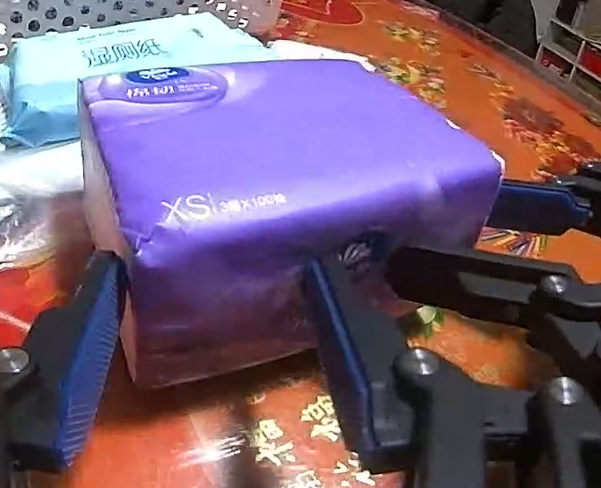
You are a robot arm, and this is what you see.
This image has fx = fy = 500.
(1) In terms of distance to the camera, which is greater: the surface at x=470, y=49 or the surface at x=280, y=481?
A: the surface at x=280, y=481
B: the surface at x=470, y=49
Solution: B
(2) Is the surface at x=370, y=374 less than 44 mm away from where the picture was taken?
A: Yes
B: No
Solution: B
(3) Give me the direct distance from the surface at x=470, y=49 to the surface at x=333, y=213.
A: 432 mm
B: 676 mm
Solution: A
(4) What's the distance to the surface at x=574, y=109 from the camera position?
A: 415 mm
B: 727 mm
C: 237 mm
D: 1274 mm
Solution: A
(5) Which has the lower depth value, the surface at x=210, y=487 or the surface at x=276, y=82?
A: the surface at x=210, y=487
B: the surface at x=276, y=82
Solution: A
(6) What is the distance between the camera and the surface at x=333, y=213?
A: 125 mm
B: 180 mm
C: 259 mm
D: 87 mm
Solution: A
